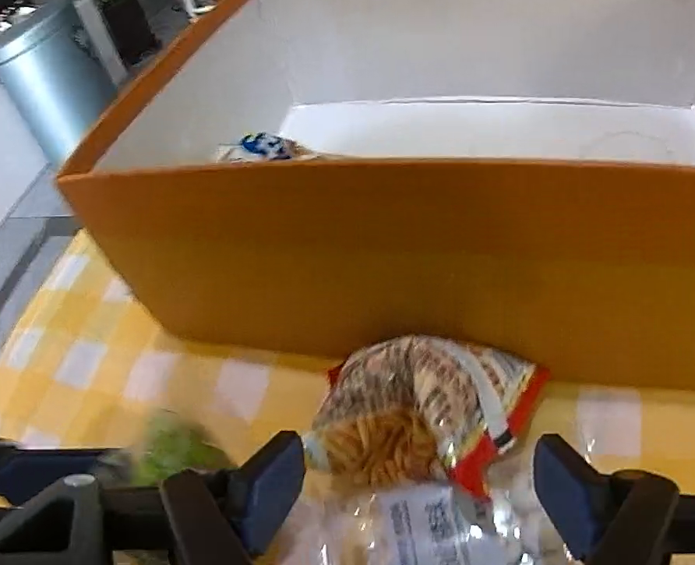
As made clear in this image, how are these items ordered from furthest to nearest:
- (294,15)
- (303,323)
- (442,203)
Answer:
(294,15)
(303,323)
(442,203)

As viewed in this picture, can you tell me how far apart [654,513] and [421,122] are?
0.338m

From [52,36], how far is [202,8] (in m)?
0.749

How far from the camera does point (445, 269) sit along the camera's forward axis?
7.91 inches

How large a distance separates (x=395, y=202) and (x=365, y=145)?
0.209 metres

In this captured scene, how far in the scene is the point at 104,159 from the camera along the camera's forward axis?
0.862 feet

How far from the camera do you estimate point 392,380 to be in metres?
0.201

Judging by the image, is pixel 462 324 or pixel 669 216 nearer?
pixel 669 216

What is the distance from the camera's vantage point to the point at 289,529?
227 mm

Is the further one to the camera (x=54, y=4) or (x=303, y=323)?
(x=54, y=4)

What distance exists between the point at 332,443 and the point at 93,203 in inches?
5.61

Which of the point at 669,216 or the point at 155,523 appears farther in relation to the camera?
the point at 669,216

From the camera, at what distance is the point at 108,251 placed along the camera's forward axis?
0.262m

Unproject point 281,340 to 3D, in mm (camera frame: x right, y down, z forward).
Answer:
(-32, 27, 276)

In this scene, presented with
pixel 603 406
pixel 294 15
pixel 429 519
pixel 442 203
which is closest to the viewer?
pixel 442 203

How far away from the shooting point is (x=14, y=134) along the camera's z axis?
134.3 centimetres

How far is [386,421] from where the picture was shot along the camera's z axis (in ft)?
0.659

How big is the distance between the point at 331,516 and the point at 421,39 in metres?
0.292

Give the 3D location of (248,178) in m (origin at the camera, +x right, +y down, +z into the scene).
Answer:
(-0.034, -0.035, 0.194)

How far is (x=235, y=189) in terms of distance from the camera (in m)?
0.201

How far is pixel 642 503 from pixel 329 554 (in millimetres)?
166

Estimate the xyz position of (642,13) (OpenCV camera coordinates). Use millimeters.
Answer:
(170, -164, 290)

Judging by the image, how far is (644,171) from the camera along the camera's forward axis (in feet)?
0.472
